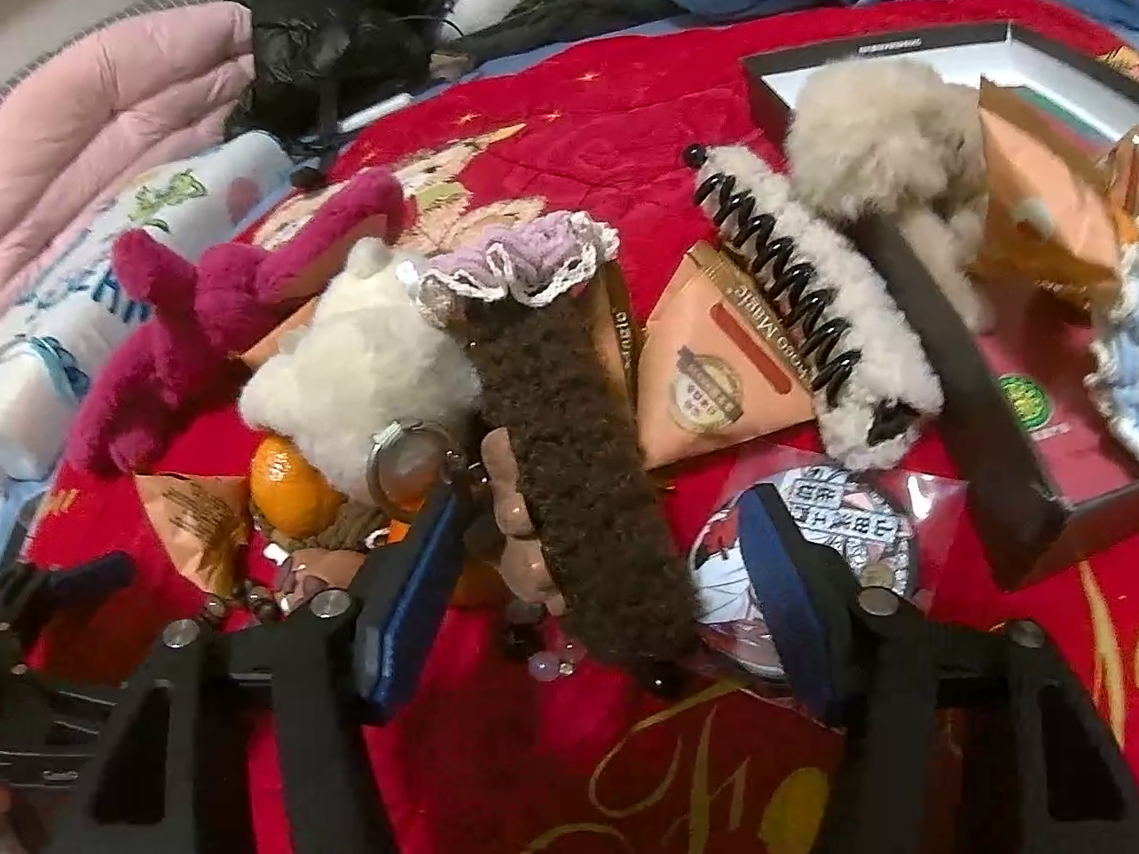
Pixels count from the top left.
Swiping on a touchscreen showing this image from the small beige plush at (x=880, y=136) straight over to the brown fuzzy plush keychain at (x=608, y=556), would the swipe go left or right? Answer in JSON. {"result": "left"}
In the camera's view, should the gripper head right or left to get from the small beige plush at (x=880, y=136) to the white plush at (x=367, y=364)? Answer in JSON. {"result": "left"}
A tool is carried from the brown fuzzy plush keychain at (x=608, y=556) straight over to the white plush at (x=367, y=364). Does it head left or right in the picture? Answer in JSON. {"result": "left"}
